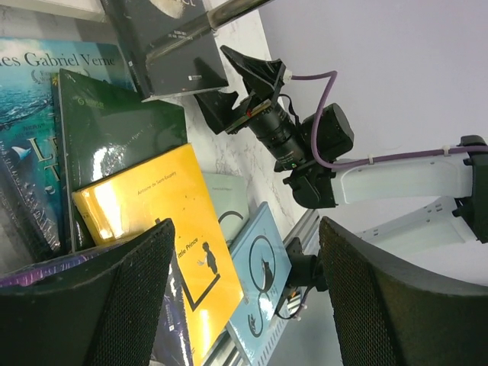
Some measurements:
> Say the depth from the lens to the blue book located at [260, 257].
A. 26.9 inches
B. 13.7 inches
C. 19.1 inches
C
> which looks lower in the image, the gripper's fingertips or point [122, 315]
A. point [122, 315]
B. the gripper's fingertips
A
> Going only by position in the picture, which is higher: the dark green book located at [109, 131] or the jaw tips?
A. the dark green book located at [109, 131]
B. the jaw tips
A
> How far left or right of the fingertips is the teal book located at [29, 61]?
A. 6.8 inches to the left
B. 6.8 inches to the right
A
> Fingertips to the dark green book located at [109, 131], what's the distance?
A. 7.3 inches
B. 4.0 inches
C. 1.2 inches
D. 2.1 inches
A
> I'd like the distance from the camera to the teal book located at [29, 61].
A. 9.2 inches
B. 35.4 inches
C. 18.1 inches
A
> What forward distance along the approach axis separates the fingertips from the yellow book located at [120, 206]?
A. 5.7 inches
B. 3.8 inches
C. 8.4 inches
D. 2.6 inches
D
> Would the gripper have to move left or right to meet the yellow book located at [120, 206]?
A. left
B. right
A
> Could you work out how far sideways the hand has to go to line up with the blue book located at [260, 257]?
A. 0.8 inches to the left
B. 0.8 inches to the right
B
